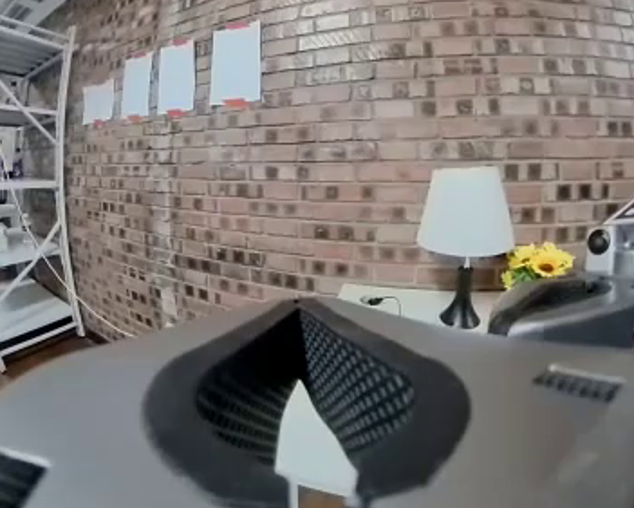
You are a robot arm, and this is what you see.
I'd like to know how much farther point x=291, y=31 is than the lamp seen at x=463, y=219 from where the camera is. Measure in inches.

6.3

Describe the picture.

A pale pointed tip and a grey surface with a dark mesh-lined opening are in front of a brick wall with taped-up papers, a lamp, yellow flowers and a white metal shelf rack.

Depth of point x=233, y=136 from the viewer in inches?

32.9

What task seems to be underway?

Unclear, perhaps reaching over a table

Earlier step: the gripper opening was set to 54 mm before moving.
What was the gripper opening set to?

The gripper opening was set to 54 mm.

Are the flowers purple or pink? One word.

Yellow

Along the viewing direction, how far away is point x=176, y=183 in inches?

37.6

